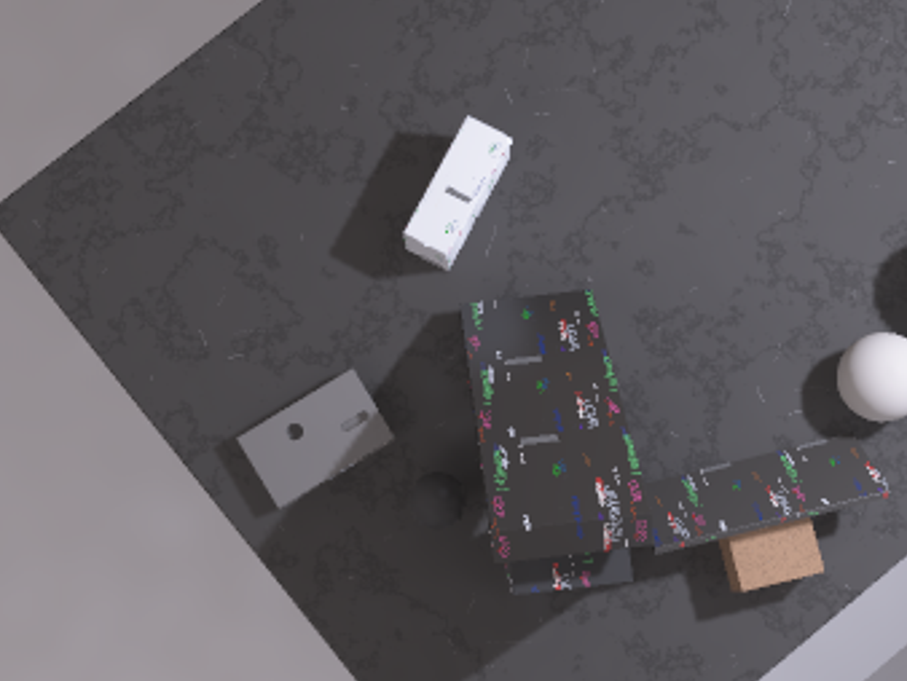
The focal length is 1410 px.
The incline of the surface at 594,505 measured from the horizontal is 42°.
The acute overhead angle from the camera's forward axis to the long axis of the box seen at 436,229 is 31°.
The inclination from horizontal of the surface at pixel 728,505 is 49°.
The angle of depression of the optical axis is 81°.
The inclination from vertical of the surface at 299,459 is 90°.
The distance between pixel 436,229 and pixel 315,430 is 17.7 cm.
